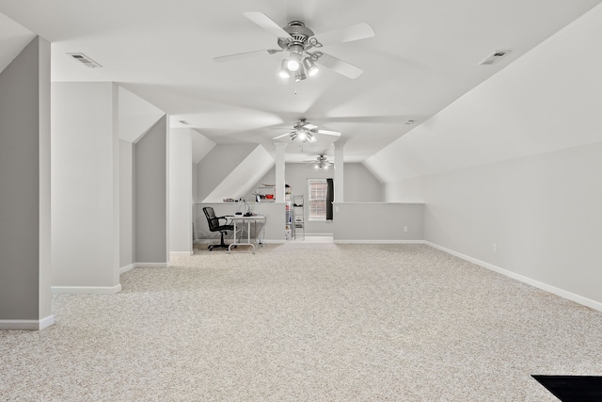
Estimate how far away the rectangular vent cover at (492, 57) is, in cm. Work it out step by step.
Endpoints: (479, 65), (510, 51)
Physical size ≈ 34.0 cm
Size in the image = √((510 − 479)² + (65 − 51)²) = 34 px
Focal length ≈ 340 px
Distance = focal length × physical size / size in the image = 340 × 34.0 / 34 = 340.0 cm
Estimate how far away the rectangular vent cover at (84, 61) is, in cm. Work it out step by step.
Endpoints: (67, 53), (101, 66)
Physical size ≈ 37.7 cm
Size in the image = √((101 − 67)² + (66 − 53)²) = 36 px
Distance = focal length × physical size / size in the image = 340 × 37.7 / 36 = 356.1 cm
